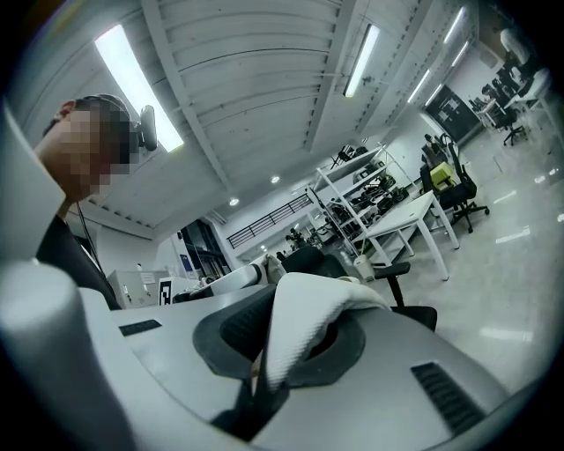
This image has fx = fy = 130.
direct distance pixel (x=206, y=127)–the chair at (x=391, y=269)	2.26 meters
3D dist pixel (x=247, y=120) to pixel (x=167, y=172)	1.35 meters
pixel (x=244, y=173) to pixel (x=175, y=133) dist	1.68 meters
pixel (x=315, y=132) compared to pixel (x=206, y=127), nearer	Pixel (x=206, y=127)
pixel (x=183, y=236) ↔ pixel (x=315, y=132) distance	5.01 meters
